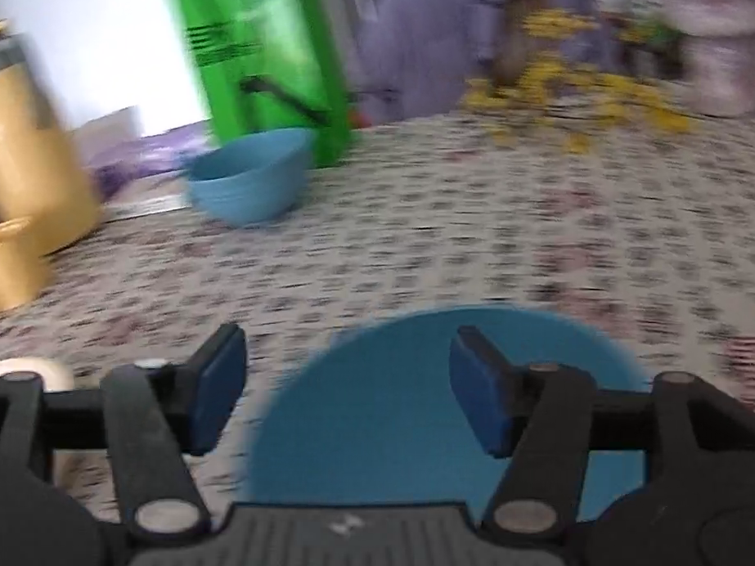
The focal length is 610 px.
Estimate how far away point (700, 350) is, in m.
0.306
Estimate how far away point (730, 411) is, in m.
0.072
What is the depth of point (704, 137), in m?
0.561
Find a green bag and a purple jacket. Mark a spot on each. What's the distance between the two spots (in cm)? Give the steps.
Green bag: pixel (258, 41), depth ≈ 74.3 cm
Purple jacket: pixel (431, 33), depth ≈ 133.9 cm
Gap in the image plane ≈ 34.4 cm
Depth gap = 133.9 - 74.3 = 59.6 cm
Total distance = sqrt(gap in the image plane^2 + depth gap^2) = sqrt(34.4^2 + 59.6^2) = 68.8 cm
